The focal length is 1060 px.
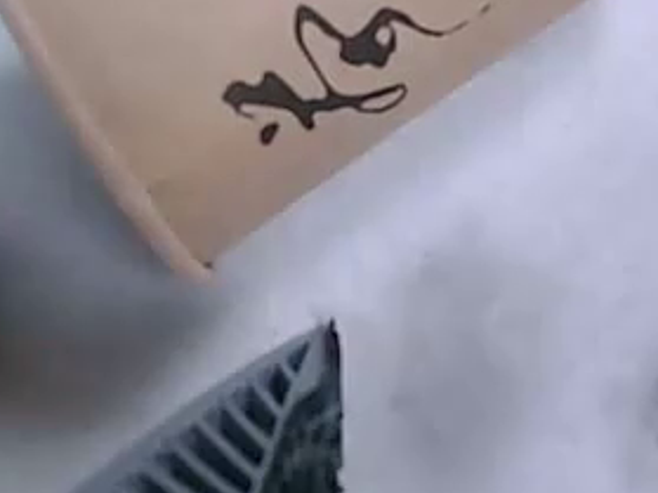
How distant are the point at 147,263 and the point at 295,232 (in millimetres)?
27

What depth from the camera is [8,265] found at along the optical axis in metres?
0.19

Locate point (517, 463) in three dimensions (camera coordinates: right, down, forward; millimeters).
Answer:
(28, 32, 159)

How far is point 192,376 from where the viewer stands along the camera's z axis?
0.584 ft

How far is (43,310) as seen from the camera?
0.19 meters

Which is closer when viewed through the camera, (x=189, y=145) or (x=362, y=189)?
(x=189, y=145)

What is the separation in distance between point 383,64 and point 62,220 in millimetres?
85

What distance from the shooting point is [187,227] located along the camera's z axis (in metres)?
0.13

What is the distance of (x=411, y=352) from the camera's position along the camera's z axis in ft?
0.55

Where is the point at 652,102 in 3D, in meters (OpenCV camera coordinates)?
(0.051, -0.023, 0.164)

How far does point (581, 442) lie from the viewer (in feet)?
0.51

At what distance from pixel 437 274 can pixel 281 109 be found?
0.05 m

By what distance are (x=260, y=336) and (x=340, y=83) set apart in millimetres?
60

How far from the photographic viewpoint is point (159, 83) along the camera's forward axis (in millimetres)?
118

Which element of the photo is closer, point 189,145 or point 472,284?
point 189,145

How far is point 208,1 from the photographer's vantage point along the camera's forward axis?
11.8 cm

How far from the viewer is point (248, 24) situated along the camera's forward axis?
0.12m

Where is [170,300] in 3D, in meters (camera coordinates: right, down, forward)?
(-0.026, 0.009, 0.182)

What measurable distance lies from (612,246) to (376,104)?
5.0 centimetres
